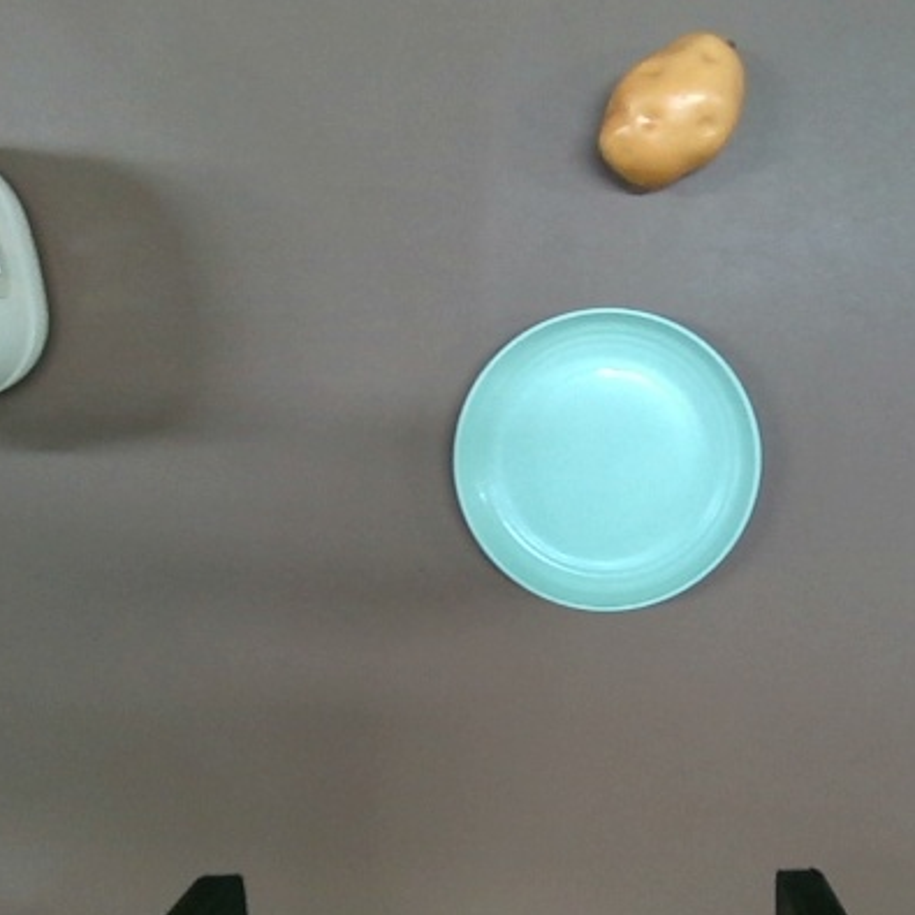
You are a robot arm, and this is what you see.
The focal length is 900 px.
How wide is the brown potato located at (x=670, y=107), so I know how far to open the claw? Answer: 0.092 meters.
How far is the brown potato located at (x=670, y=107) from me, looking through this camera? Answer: 0.501 meters.
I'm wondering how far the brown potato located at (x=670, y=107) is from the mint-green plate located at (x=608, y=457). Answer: 0.211 meters.
